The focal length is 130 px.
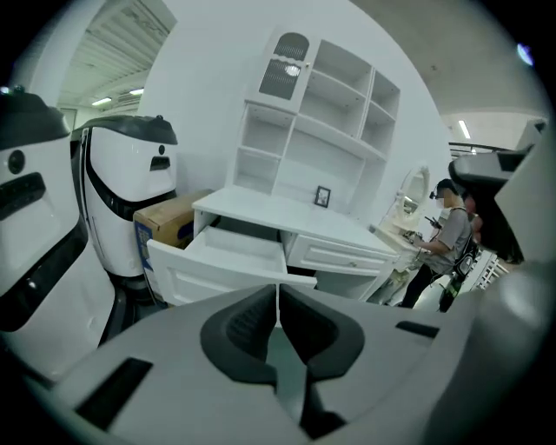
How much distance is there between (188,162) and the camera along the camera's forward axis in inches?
36.77

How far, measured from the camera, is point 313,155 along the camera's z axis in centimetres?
97.3

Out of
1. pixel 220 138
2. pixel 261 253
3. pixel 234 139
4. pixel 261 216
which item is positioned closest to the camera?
pixel 261 216

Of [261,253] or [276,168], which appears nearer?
[261,253]

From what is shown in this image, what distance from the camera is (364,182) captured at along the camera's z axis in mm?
1002

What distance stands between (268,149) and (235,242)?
0.748 metres

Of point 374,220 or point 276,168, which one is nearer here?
point 276,168

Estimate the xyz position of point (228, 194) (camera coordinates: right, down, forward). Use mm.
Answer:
(-255, -140, 667)

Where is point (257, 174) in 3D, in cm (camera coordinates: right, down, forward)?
(-14.6, -36.6, 99.9)

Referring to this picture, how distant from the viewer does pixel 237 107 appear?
0.806 m

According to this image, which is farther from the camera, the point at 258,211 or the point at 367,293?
the point at 367,293

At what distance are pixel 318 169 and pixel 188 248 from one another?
3.395 ft

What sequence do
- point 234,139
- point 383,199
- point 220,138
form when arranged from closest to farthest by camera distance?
point 234,139
point 220,138
point 383,199

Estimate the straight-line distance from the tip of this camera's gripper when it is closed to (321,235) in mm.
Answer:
443

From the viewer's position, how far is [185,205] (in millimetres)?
592

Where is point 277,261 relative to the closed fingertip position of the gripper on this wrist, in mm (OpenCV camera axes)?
(-2, 119, 434)

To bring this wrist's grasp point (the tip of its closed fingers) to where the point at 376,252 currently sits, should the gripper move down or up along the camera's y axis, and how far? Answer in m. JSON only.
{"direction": "down", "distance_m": 0.112}

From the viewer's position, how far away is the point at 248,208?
0.554 metres

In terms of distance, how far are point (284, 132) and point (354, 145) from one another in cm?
51.9

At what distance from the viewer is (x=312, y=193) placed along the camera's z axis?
3.570ft

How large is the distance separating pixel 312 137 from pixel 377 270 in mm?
1043

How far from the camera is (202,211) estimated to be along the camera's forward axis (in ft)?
1.622

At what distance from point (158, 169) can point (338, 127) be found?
1.304 meters

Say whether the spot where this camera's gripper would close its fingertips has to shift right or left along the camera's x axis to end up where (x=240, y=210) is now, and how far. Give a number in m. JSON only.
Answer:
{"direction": "left", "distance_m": 0.149}

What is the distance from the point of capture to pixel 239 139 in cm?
69.3

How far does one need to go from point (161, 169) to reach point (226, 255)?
65.7cm

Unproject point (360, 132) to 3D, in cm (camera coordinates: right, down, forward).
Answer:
(56.0, -58.4, 68.7)
